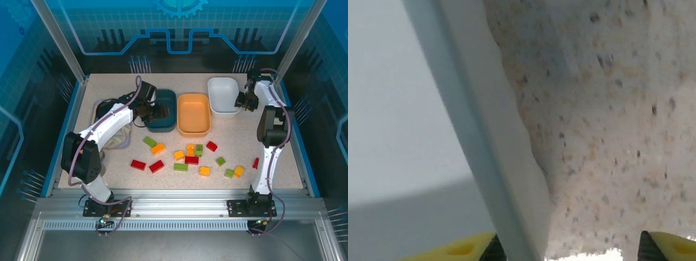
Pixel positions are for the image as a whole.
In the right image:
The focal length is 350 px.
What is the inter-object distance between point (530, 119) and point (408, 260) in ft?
0.234

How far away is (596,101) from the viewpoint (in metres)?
0.127

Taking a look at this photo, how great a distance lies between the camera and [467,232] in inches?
6.09

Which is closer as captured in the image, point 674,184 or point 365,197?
point 674,184

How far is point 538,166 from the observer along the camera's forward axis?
0.451ft

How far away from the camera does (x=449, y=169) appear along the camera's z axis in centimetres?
14.8

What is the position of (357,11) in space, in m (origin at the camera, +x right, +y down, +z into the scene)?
(-0.059, -0.043, 0.132)

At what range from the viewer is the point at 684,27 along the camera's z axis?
113 mm

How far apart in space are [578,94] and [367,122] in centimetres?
8.4

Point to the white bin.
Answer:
(480, 141)

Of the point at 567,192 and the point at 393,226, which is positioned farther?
the point at 393,226

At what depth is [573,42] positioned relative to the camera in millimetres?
123

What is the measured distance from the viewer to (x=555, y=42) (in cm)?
12.5

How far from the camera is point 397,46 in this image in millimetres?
133

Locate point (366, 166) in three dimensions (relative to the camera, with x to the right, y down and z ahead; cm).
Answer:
(-6.4, 1.5, 15.5)

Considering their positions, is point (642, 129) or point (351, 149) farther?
point (351, 149)

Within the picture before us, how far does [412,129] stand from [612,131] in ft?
0.256

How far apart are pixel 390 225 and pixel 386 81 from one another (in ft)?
0.212
